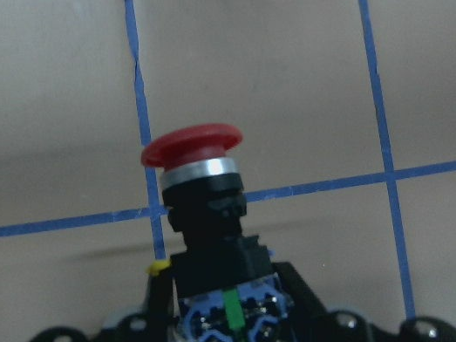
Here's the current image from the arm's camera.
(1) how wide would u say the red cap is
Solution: ~13mm
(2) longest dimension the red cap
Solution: ~42mm
